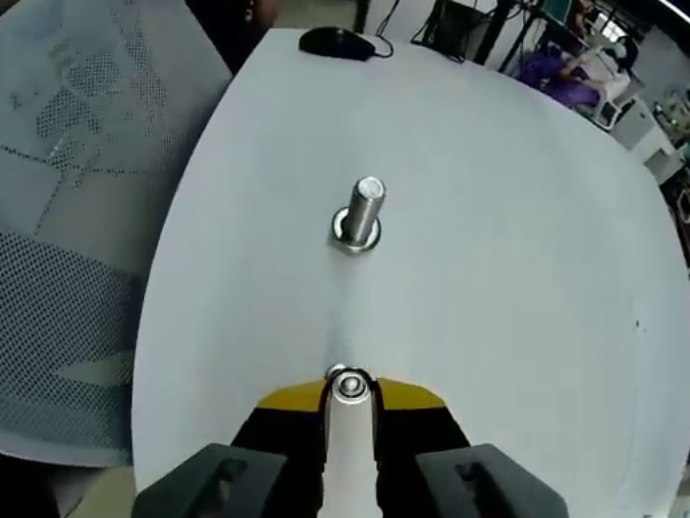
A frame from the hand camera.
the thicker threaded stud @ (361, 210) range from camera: 17.2 centimetres
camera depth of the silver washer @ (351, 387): 12.0 centimetres
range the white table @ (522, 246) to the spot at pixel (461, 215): 7.6 centimetres
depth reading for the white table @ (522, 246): 24.4 centimetres
